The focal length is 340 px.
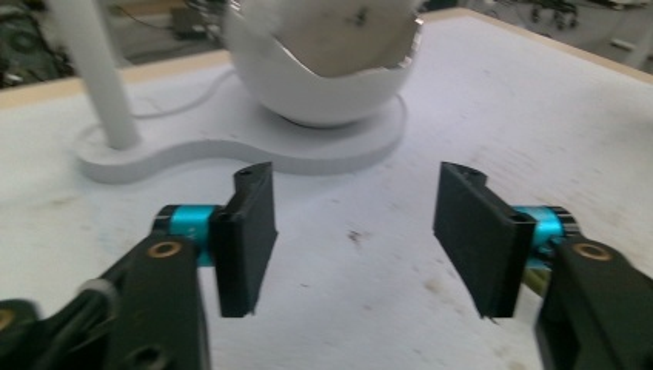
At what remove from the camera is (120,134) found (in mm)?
214

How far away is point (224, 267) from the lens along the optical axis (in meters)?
0.079

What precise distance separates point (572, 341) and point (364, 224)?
0.148m

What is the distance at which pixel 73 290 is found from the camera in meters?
0.162

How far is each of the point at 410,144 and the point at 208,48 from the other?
1.885 m

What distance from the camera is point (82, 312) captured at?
0.199 ft

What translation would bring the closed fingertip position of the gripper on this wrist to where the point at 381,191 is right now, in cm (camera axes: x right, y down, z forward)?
(2.8, -0.3, 12.0)

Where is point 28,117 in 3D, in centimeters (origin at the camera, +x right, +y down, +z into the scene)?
(-22.7, -5.1, 25.3)

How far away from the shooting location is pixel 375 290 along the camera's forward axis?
0.583 ft

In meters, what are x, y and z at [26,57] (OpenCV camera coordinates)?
(-1.068, -0.453, 1.183)

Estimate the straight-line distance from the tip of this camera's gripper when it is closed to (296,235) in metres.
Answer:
0.093

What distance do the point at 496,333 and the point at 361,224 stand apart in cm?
9.2

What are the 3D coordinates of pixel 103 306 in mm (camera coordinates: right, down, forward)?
(-43, 23, 64)

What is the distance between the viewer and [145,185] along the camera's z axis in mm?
216

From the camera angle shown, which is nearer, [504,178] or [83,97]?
[504,178]

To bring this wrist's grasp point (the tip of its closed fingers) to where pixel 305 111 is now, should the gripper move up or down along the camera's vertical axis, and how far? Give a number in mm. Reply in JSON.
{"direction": "up", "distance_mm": 56}

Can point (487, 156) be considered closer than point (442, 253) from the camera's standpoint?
No

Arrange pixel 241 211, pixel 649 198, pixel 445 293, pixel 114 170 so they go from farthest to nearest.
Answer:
pixel 649 198 > pixel 114 170 > pixel 445 293 > pixel 241 211

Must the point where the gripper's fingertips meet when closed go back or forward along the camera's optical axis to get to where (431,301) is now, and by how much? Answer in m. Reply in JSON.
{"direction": "forward", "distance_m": 0.063}

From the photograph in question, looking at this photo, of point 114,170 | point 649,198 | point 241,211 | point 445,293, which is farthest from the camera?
point 649,198

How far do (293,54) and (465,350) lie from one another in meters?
0.189

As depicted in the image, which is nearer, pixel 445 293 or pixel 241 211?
pixel 241 211

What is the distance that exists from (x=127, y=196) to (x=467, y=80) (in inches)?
14.02

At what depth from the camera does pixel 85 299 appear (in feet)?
0.208

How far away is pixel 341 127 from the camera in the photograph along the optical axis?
0.859ft

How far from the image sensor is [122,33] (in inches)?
74.21

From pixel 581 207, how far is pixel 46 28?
7.955 feet
